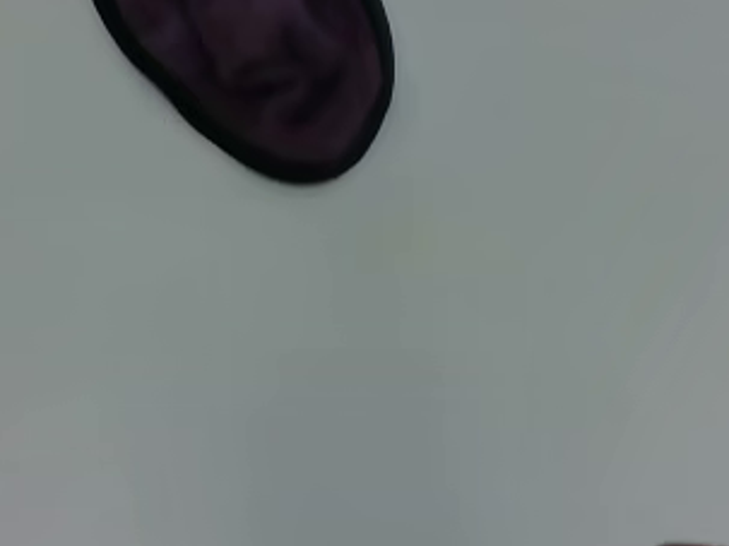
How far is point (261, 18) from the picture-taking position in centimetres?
58.3

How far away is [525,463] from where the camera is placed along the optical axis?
0.529 meters

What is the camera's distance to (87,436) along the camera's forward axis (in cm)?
50.8

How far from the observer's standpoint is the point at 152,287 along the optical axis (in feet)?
1.779

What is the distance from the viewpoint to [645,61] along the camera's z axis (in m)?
0.635

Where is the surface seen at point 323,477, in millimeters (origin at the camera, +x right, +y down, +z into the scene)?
(-14, 72, 514)

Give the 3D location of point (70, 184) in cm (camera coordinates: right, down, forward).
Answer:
(-11.4, -3.5, 56.1)

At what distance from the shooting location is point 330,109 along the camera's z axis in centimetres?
58.0

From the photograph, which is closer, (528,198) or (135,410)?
(135,410)

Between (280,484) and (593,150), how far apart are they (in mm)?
199

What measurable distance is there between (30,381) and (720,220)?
27.9 cm

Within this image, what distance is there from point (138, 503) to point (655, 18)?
0.317 metres

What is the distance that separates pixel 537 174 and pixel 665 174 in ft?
0.173

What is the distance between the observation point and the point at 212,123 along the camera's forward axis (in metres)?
0.578

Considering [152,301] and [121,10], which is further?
[121,10]

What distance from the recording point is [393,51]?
0.618 m

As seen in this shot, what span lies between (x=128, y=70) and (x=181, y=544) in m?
0.204

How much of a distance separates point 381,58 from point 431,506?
19.2 centimetres

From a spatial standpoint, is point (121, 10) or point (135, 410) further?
point (121, 10)

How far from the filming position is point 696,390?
55.5cm

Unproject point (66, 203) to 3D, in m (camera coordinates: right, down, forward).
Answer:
(-0.115, -0.027, 0.556)
